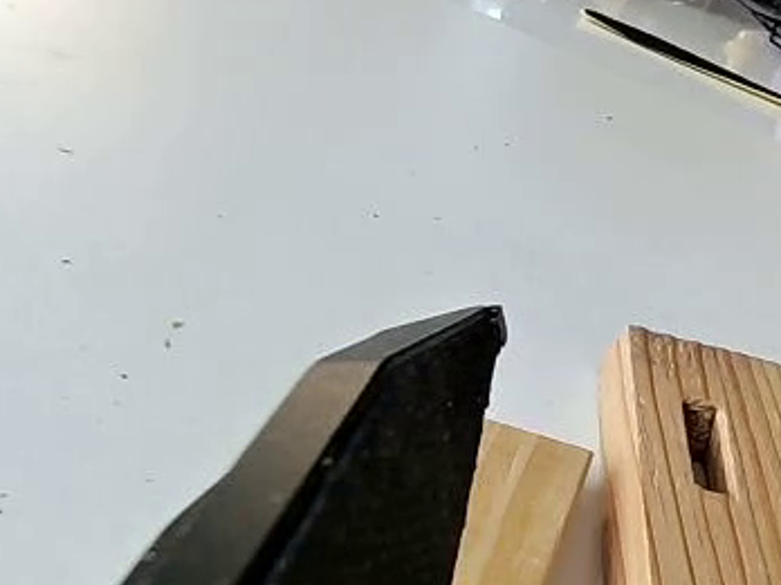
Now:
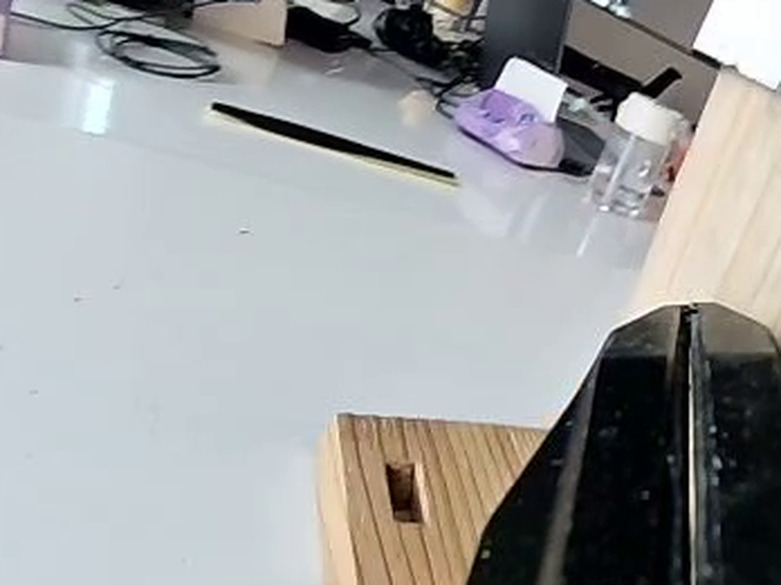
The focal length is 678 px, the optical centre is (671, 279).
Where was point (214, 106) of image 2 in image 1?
[587, 11]
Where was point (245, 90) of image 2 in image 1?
[611, 4]
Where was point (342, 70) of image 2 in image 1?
[688, 0]
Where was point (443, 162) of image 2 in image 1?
[776, 87]
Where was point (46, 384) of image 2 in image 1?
[444, 212]
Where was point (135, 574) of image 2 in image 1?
[505, 406]
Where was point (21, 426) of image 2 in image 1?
[422, 243]
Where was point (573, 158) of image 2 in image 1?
out of view
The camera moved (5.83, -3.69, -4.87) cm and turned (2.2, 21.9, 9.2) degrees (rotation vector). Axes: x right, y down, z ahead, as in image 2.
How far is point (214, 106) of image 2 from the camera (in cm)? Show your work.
Match in image 1: (587, 11)
Lens distortion: small
Without the rotation = (587, 11) rotated by (-2.2, -21.9, -9.2) degrees = (252, 46)
Disparity in y = 46 - 106 = -60 px
Pixels from centre = 46 - 279 = -233 px
Depth = (focal length · move down - pixels from centre · move ahead) / disparity = (678 · (-3.69) - (-233) · (-4.87)) / (-60) = (-2501.82 - 1134.71) / (-60) = -3636.53 / (-60) = 60.6 cm
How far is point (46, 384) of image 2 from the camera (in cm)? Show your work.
Match in image 1: (444, 212)
Lens distortion: small
Without the rotation = (444, 212) rotated by (-2.2, -21.9, -9.2) degrees = (87, 296)
Disparity in y = 296 - 384 = -88 px
Pixels from centre = 296 - 279 = 17 px
Depth = (focal length · move down - pixels from centre · move ahead) / disparity = (678 · (-3.69) - 17 · (-4.87)) / (-88) = (-2501.82 - (-82.79)) / (-88) = -2419.03 / (-88) = 27.5 cm
